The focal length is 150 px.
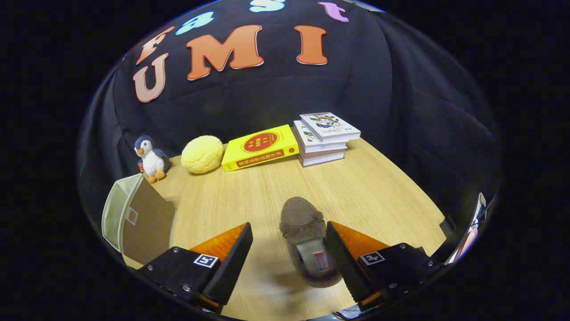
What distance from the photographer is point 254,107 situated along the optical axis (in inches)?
25.39

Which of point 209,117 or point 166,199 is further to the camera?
point 209,117

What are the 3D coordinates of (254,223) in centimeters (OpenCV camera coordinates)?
(-8.1, 15.3, 31.4)

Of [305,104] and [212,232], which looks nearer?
[212,232]

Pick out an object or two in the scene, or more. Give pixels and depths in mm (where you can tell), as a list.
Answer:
- yellow book [260,147]: 495 mm
- grey-brown fuzzy shoe [307,232]: 215 mm
- cream fabric storage box [133,218]
- plush penguin [150,159]
- wooden table [365,187]: 381 mm
- yellow round plush [202,154]: 433 mm

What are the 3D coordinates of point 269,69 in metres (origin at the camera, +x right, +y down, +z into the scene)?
(-0.094, -0.512, 0.533)

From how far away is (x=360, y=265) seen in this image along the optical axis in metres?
0.06

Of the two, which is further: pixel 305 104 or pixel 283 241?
pixel 305 104

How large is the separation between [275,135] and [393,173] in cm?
46.5

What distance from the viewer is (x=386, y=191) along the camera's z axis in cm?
35.2

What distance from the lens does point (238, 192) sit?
0.41 metres

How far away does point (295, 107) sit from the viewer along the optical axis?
0.69 metres

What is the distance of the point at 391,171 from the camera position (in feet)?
1.39

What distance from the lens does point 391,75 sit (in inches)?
23.16

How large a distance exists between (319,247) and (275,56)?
790mm

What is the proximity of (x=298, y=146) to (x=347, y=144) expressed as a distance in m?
0.24

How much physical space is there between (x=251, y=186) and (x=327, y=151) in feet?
0.93

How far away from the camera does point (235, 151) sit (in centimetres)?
50.8
